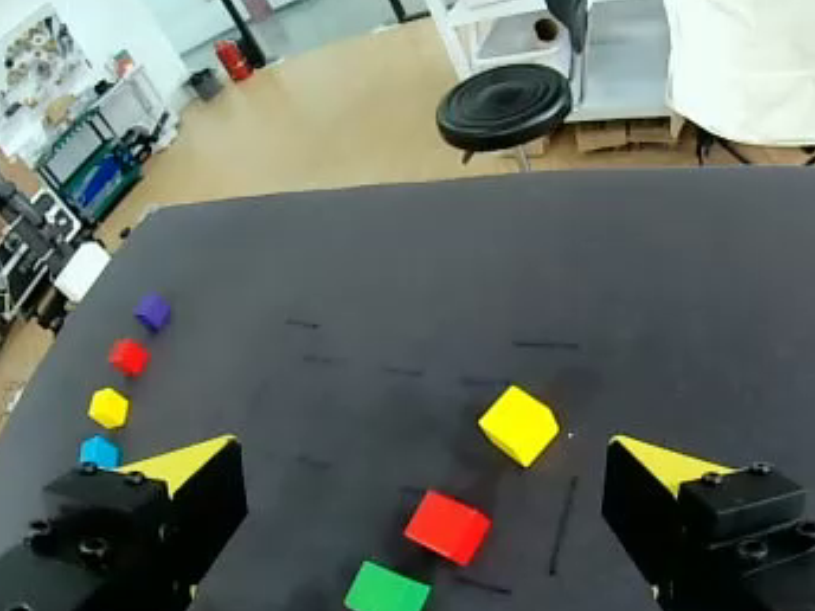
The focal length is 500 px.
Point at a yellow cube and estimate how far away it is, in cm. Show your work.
Position in the image: (517, 425)
Endpoints: (499, 449), (541, 400)
Span in the image = √((541 - 499)² + (449 - 400)²) = 65 px
Physical span ≈ 3.5 cm
Distance from the camera = focal length · physical span / span in the image = 500 · 3.5 / 65 = 26.9 cm
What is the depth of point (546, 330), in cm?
33.4
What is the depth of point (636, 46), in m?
1.654
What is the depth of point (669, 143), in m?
1.479
